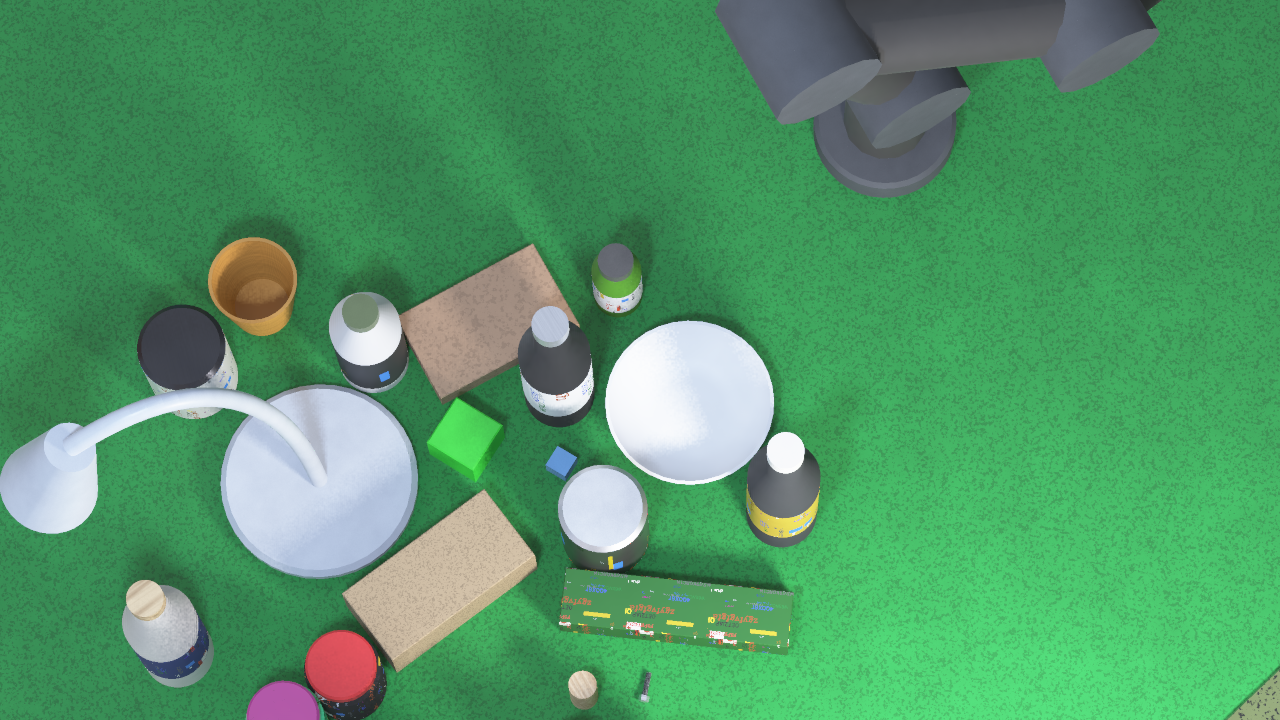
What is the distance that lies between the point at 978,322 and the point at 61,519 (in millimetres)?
843

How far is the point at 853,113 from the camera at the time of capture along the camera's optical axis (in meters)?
3.77

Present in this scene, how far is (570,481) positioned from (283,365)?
0.30 metres

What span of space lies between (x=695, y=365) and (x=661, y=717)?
0.30m

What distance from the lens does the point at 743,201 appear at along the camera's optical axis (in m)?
3.87

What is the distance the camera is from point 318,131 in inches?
153.39

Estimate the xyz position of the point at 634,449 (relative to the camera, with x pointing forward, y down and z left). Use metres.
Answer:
(3.800, 0.076, 0.005)

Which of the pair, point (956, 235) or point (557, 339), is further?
point (956, 235)

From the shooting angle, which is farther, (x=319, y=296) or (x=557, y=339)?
(x=319, y=296)

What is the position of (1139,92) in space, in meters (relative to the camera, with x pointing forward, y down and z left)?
(3.893, -0.232, -0.433)

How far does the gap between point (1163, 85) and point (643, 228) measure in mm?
469

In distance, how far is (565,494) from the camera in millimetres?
3700

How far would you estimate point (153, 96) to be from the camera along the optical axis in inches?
153.80

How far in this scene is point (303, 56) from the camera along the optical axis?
3913mm

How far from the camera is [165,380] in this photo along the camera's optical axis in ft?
12.23

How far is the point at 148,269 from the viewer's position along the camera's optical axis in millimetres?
3868

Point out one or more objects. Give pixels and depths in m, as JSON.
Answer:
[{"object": "bottle", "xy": [369, 342], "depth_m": 3.715}, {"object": "cup", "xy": [254, 285], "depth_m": 3.858}]
